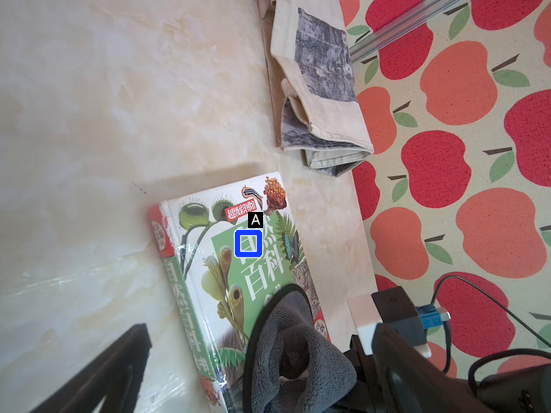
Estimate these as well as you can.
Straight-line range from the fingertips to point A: 6 inches.
